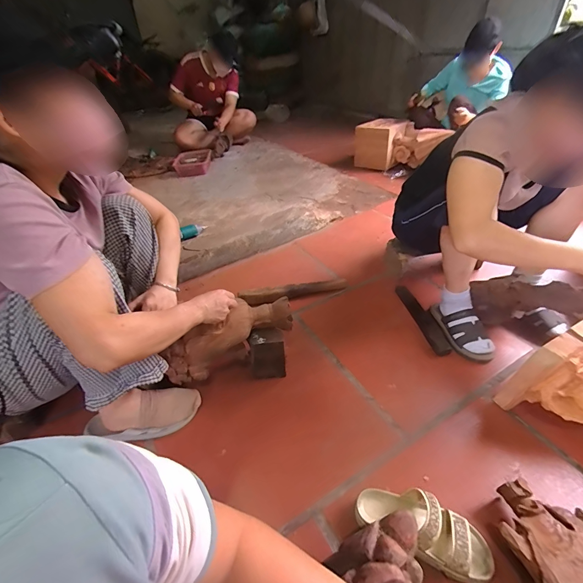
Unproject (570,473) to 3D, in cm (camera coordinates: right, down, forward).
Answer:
(57.9, 37.9, 66.9)

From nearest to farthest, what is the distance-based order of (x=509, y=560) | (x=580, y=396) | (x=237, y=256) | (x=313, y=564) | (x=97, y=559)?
1. (x=97, y=559)
2. (x=313, y=564)
3. (x=509, y=560)
4. (x=580, y=396)
5. (x=237, y=256)

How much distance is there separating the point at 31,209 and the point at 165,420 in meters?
0.507

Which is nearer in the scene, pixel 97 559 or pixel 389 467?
pixel 97 559

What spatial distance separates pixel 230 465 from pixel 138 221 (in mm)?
582

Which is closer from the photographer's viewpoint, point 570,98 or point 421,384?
point 570,98

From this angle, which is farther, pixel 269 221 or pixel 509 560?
pixel 269 221

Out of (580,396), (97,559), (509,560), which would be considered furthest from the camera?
(580,396)

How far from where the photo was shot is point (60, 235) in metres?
0.470

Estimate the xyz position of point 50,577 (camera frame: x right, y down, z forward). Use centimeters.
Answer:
(-11.4, 13.6, 15.3)

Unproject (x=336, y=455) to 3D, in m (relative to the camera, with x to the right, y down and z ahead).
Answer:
(0.102, 0.367, 0.721)

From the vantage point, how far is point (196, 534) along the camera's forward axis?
0.258 meters

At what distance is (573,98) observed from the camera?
0.600 metres

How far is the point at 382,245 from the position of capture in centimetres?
137.3

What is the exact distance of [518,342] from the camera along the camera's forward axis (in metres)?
0.946

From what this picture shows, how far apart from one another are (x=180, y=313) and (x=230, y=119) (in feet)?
7.218

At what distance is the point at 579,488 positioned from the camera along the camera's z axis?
25.36 inches

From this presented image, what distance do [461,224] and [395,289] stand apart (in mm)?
480

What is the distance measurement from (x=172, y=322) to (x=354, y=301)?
661mm

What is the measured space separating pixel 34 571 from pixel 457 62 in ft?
7.749

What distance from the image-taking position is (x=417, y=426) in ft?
2.497

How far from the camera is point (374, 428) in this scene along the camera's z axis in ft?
2.497

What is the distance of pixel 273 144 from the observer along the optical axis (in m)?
2.520
